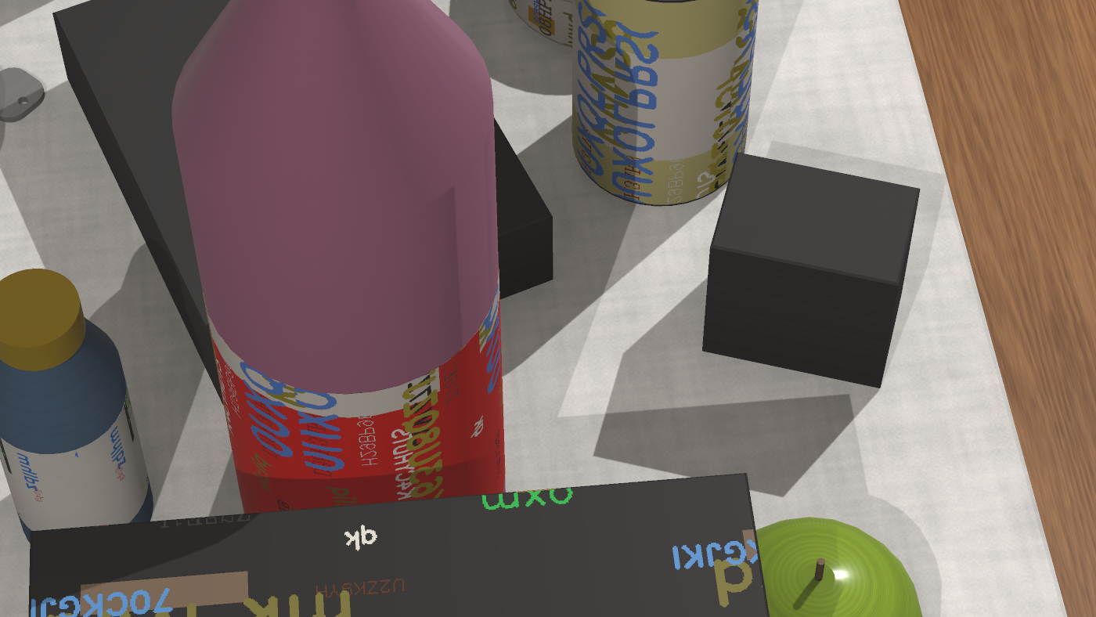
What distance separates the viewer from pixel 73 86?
103.4cm

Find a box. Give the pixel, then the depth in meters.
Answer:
[808,268], 0.914 meters

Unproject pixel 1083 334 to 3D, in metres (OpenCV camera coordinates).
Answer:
(0.373, 0.018, 1.874)

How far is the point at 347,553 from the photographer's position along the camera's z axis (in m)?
0.734

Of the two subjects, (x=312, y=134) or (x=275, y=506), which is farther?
(x=275, y=506)

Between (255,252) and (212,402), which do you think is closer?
(255,252)

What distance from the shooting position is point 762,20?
1.062 metres

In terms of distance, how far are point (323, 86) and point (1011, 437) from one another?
354mm

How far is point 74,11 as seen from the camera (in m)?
1.013

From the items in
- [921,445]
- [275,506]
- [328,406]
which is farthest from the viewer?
[921,445]

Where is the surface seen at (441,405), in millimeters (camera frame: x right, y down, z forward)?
(-32, 29, 796)

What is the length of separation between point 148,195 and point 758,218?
219 mm

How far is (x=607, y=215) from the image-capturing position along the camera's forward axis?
3.300ft

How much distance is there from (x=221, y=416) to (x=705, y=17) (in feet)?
0.727

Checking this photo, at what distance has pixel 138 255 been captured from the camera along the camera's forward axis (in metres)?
0.996

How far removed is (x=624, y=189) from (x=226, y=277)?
279 mm

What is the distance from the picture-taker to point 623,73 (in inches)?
37.29

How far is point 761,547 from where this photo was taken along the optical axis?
853 millimetres
